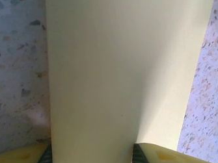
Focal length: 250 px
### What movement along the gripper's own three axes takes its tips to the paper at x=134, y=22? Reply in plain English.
1.4 cm right, 4.5 cm up and 1.6 cm forward in the gripper frame.

